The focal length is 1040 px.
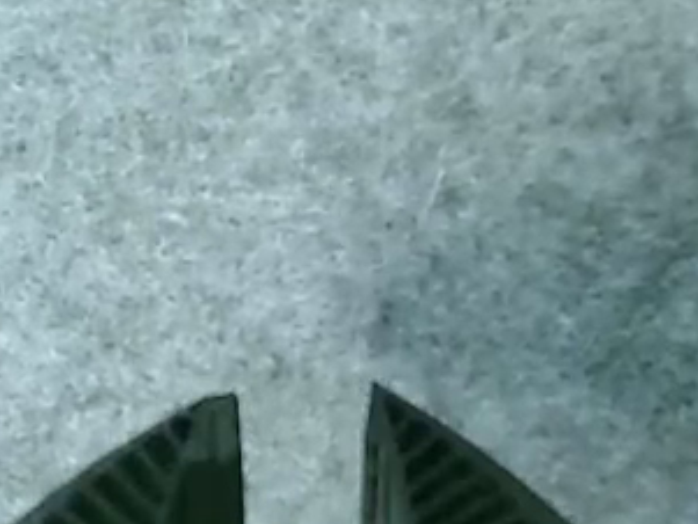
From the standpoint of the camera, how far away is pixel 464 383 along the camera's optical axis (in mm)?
141

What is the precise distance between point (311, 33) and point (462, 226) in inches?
1.27

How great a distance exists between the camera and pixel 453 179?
0.14 metres

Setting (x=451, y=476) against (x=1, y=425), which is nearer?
(x=451, y=476)

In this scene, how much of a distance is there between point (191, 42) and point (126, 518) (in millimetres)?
67

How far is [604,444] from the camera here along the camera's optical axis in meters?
0.14

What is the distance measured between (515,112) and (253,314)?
4.5cm

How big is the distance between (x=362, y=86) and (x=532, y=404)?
0.155ft

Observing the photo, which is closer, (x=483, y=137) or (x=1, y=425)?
(x=483, y=137)

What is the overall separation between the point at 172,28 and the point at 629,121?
6.2 cm

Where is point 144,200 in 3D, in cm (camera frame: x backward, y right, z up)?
(-14.8, -2.9, 0.9)

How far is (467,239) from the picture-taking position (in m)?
0.14

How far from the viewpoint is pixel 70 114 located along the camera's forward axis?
148mm

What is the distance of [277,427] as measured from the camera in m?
0.15

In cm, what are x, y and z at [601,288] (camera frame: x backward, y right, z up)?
(-13.5, 3.2, -0.3)

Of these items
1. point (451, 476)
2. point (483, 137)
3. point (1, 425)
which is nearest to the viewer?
point (451, 476)

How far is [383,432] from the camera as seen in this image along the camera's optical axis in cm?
12.2

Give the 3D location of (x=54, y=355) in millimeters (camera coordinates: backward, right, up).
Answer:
(-156, -44, -14)

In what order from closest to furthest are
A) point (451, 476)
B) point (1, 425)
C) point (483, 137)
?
point (451, 476) < point (483, 137) < point (1, 425)

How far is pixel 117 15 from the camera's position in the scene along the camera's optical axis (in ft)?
0.47

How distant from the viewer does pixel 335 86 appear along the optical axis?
0.454 feet

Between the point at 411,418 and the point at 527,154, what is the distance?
37 mm
